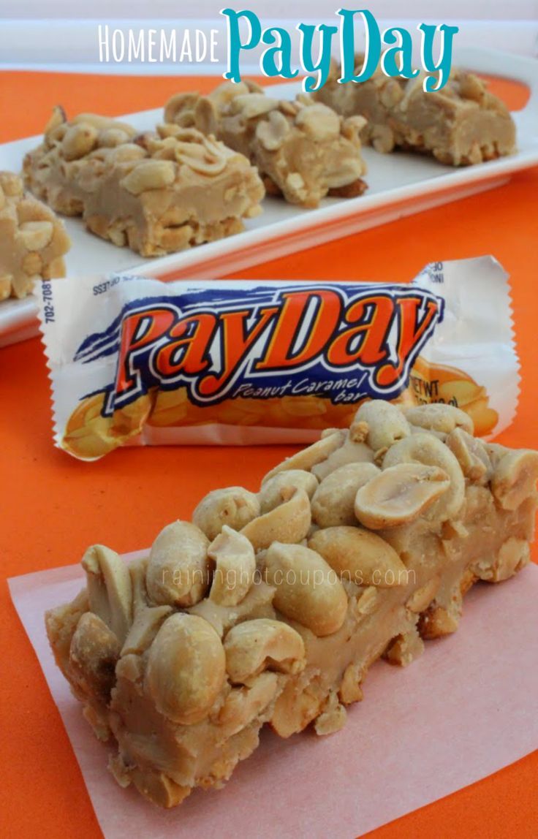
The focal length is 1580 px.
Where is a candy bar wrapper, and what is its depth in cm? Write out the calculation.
Position in the image: (271, 354)
Endpoints: (50, 367), (513, 340)
Size in pixels = √((513 - 50)² + (367 - 340)²) = 464 px
Actual size ≈ 9.4 cm
Distance from the camera = focal length · actual size / size in pixels = 1580 · 9.4 / 464 = 32.0 cm
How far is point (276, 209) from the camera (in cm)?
40.3
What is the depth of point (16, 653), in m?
0.271
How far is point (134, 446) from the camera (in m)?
0.327
